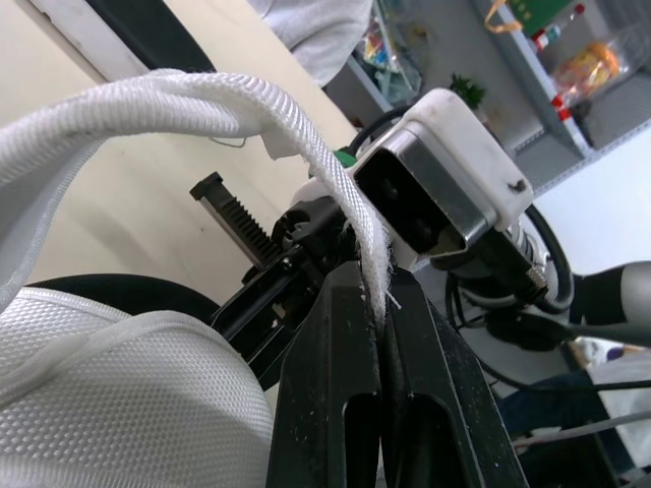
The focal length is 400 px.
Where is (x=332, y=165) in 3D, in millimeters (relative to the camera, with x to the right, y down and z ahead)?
(1, -14, 70)

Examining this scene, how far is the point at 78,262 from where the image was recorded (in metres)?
0.156

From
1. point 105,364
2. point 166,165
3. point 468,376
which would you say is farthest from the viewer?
point 166,165

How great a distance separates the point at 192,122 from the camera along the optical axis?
6.0 cm

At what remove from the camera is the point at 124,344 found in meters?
0.095

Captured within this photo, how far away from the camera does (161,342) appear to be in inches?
4.00

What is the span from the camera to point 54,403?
0.267ft

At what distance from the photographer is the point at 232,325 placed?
0.132 metres

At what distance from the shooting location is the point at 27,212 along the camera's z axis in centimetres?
7.1

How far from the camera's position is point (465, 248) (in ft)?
0.364

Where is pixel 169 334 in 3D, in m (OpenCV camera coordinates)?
(-0.042, 0.024, 0.104)

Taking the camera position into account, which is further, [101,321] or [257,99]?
[101,321]

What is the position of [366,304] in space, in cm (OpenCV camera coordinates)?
(0.7, 1.1, 7.1)

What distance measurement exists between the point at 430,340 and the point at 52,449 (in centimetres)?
7.7

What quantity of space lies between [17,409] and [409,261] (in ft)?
0.359

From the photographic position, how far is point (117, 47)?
0.215 m

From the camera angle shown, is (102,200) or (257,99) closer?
(257,99)

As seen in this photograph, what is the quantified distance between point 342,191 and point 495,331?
0.285m

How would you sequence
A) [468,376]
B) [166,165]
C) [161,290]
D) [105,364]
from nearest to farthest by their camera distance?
[468,376]
[105,364]
[161,290]
[166,165]

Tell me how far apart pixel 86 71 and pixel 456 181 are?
0.214 meters

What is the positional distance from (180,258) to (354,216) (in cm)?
14.8

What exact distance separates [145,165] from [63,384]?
0.511 ft

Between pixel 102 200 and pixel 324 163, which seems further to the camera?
pixel 102 200
